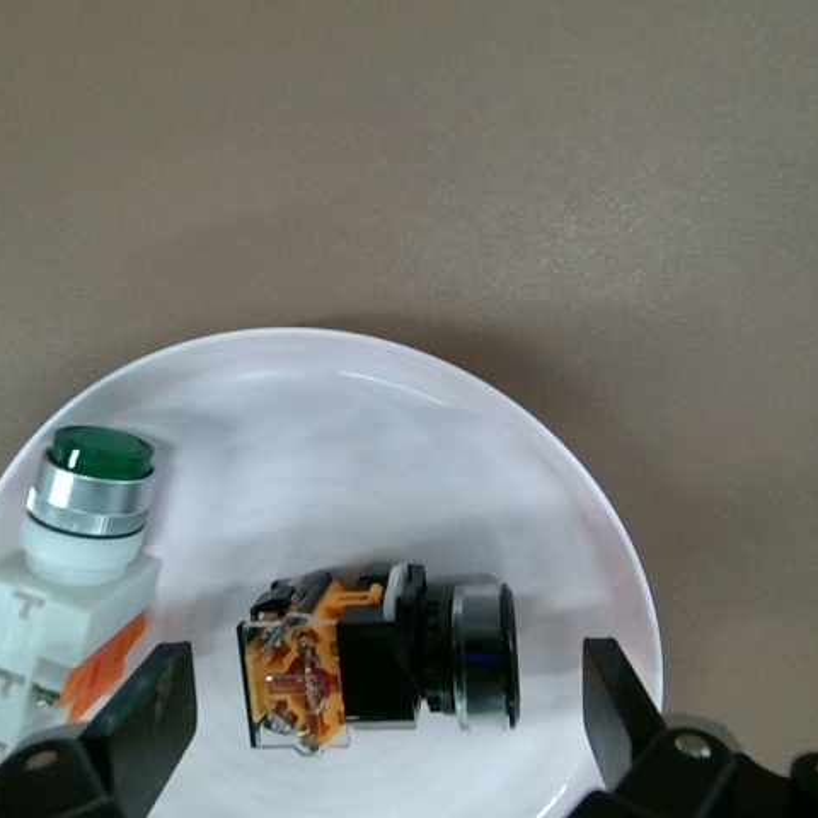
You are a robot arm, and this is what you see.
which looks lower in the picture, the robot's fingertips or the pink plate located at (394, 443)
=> the robot's fingertips
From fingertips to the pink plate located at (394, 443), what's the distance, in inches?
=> ~2.1in
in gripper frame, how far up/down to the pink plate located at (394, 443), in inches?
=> 2.0in up
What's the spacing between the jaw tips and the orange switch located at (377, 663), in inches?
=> ~0.3in
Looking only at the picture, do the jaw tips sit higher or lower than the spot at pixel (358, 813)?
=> higher
